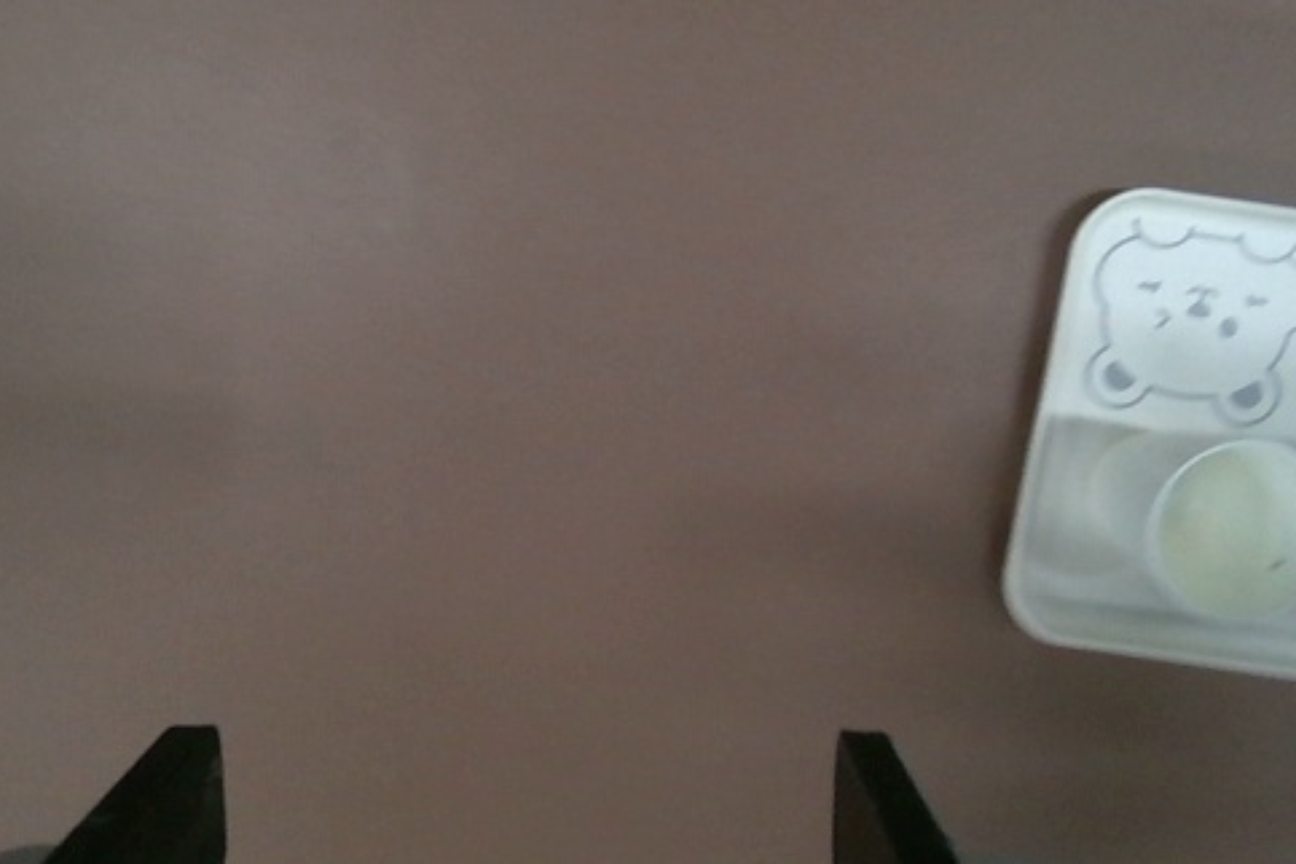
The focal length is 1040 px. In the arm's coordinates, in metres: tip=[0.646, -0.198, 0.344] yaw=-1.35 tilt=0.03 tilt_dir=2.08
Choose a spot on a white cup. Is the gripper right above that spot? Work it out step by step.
White cup: at (1232, 527)
Going straight down, the gripper lands at: (596, 450)
Error right in the picture ≈ 0.266 m
Error up in the picture ≈ -0.024 m
Picture right, in the arm's axes = (cos(yaw), sin(yaw)) = (cos(-1.35), sin(-1.35)) = (0.219, -0.976)
Picture up, in the arm's axes = (-sin(yaw), cos(yaw)) = (0.976, 0.219)
Move = error right × picture right + error up × picture up = 0.266 × (0.219, -0.976) + (-0.024) × (0.976, 0.219) = (0.035, -0.265) m
New position = tip + move = (0.646, -0.198) + (0.035, -0.265) = (0.681, -0.463) m
Distance to move = √(0.035² + (-0.265)²) = 0.267 m
Lined up (within 0.02 m)? 0.267 ≥ 0.02, so no
